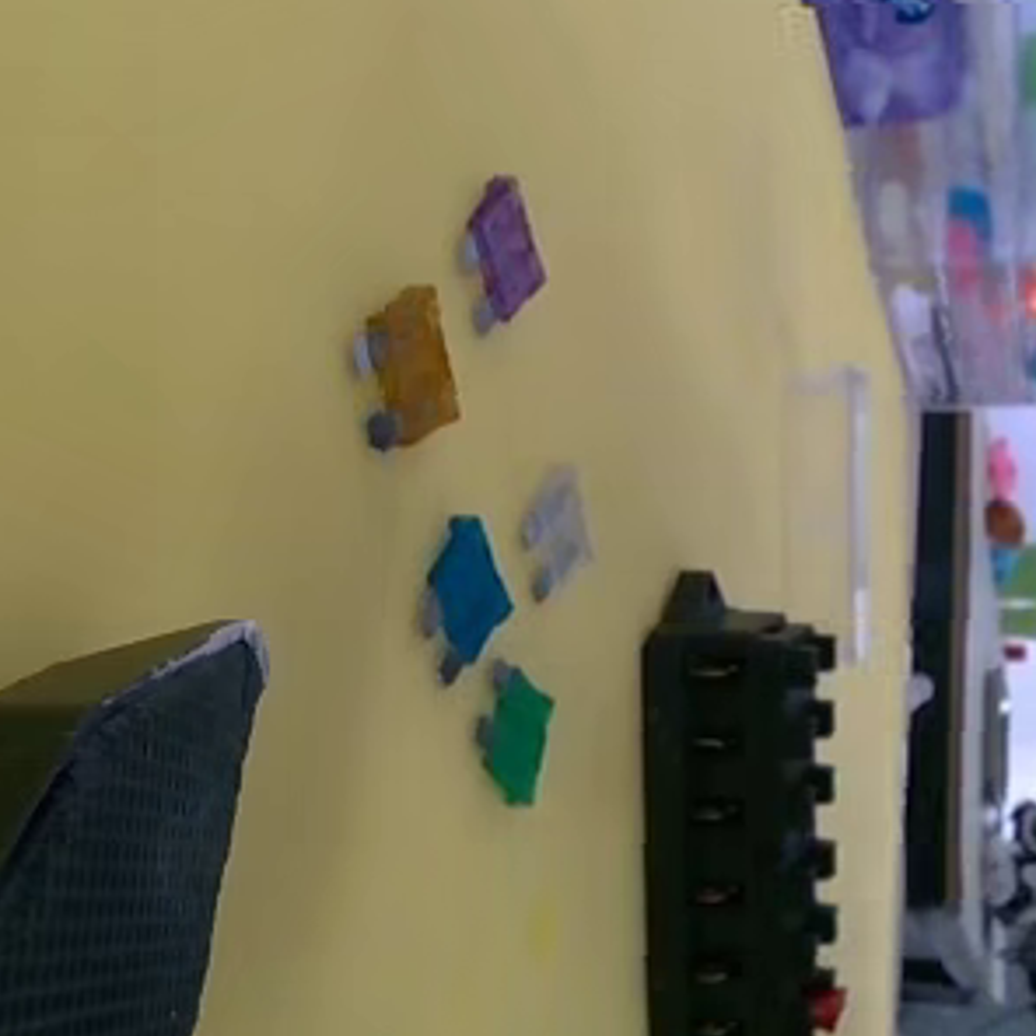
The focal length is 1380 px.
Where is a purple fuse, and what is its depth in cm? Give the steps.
Position in the image: (502, 246)
Opposite edges: (486, 190), (513, 316)
Apparent span = sqrt((513 - 486)**2 + (316 - 190)**2) = 129 px
Physical span ~ 1.9 cm
Distance from the camera = focal length * physical span / apparent span = 1380 * 1.9 / 129 = 20.3 cm
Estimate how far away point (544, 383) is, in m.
0.22
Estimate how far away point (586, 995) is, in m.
0.24
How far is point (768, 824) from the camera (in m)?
0.28
